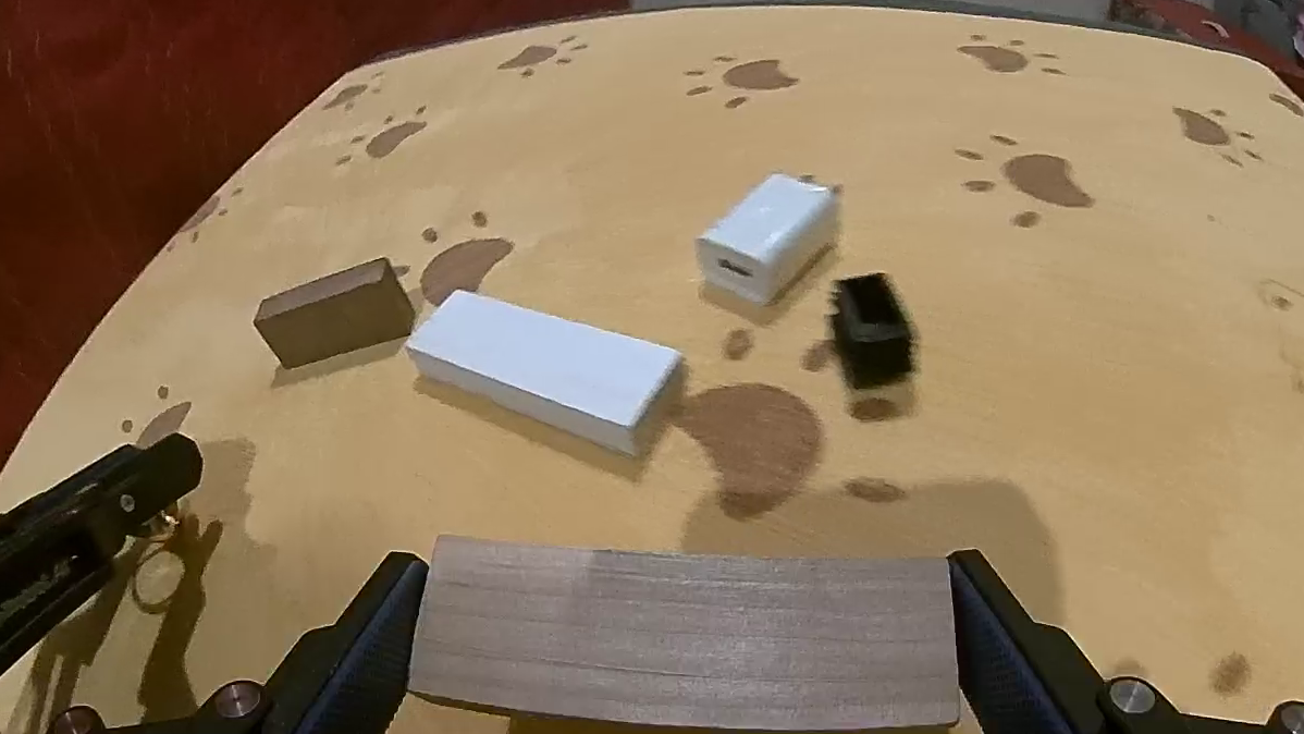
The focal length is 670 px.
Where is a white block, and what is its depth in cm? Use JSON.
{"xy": [578, 378], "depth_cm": 18.4}
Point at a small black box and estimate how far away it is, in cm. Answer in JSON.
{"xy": [875, 339], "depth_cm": 17.3}
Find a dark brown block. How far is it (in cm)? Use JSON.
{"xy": [348, 309], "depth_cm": 22.1}
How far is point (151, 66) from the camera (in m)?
0.32
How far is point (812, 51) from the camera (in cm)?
35.6
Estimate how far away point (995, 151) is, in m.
0.27
